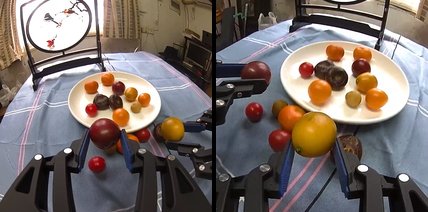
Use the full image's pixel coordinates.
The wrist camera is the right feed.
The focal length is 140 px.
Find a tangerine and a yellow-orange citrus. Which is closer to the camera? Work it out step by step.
Tangerine: pixel (288, 116), depth ≈ 18.5 cm
Yellow-orange citrus: pixel (313, 133), depth ≈ 10.3 cm
Depths: 10.3 < 18.5
Answer: yellow-orange citrus
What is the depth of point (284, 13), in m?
1.271
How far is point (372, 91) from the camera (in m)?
0.211
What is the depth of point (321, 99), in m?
0.215
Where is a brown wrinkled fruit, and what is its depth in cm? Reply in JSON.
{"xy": [351, 145], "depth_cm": 16.5}
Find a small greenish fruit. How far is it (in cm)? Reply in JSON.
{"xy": [279, 107], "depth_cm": 21.0}
